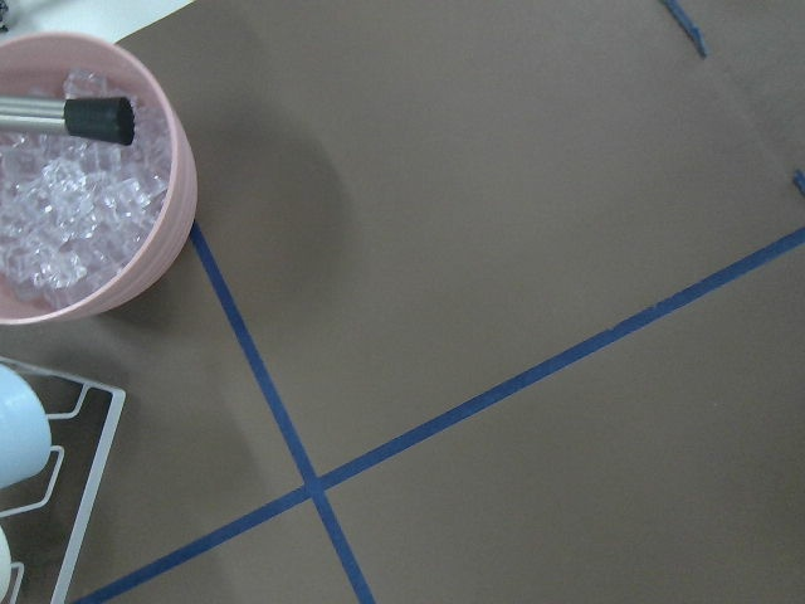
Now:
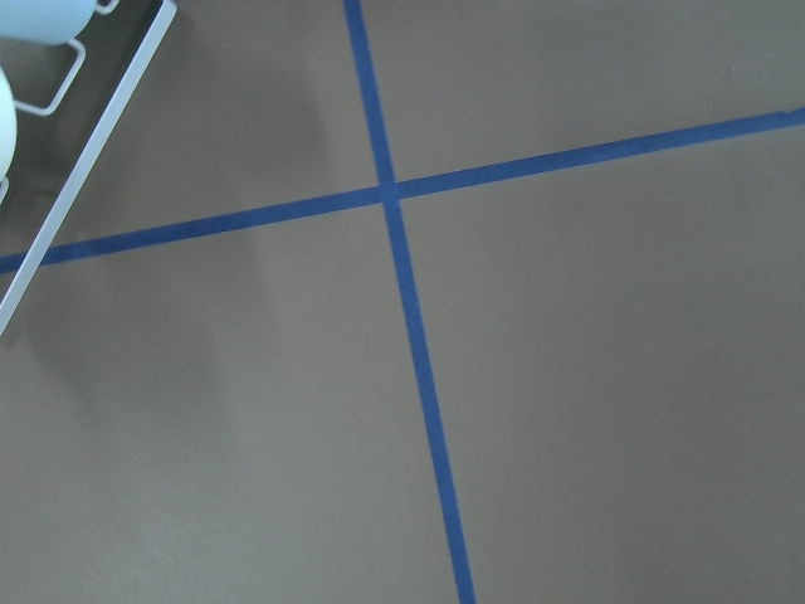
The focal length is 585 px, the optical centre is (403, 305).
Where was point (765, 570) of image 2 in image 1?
out of view
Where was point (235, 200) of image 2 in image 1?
[197, 528]
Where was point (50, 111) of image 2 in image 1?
[45, 501]
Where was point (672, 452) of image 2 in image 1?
out of view
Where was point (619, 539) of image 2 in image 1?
out of view
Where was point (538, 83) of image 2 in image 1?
[406, 368]
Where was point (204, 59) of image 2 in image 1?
[152, 425]
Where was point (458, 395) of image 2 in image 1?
out of view
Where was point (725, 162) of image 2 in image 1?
[574, 385]
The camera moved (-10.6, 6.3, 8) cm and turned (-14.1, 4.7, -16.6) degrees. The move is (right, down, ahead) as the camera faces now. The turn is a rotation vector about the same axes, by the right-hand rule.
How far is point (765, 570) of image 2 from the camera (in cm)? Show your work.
In image 1: out of view, so can't triangulate
Depth ~ 35.3 cm
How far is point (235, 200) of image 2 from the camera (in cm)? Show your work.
In image 1: (197, 528)
Lens distortion: small
Corrected for the turn = (197, 528) rotated by (14.1, -4.7, 16.6) degrees = (119, 309)
Disparity in x = 119 - 235 = -116 px
Pixels from centre = 119 - 403 = -284 px
Depth = (focal length * move right - pixels from centre * move ahead) / disparity = (585 * (-10.6) - (-284) * 8) / (-116) = (-6201 - (-2272)) / (-116) = -3929 / (-116) = 33.9 cm
